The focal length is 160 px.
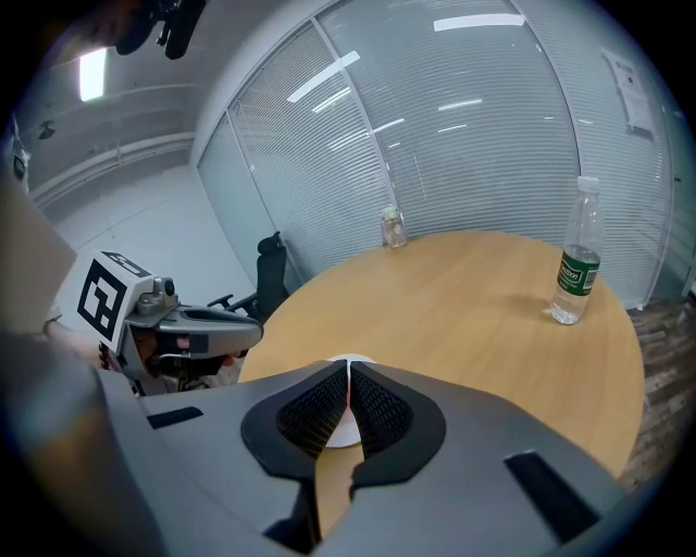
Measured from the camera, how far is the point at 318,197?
1.04 m

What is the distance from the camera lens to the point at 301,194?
1079 millimetres

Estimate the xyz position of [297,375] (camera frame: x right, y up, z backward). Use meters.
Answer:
(-0.028, -0.052, -0.080)

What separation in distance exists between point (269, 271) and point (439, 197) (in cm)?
132.7

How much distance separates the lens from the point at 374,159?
2.529ft

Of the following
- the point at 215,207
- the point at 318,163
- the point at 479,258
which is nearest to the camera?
the point at 479,258

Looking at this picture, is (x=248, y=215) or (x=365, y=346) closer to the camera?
(x=365, y=346)

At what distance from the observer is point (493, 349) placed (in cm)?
18.6

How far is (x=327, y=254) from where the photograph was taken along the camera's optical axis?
4.120 feet

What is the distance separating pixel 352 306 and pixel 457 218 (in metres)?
0.74

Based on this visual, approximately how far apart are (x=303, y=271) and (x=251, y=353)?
1.15 meters

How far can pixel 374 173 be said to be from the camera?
2.668ft

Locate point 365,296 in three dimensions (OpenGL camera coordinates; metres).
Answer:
(0.047, -0.047, -0.450)

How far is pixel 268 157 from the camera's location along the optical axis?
1.03 m

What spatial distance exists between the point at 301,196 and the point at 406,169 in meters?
0.73

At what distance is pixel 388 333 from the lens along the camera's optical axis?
11.87 inches

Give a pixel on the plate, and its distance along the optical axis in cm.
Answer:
(346, 430), 16.5 cm

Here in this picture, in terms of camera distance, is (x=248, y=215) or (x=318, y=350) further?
(x=248, y=215)
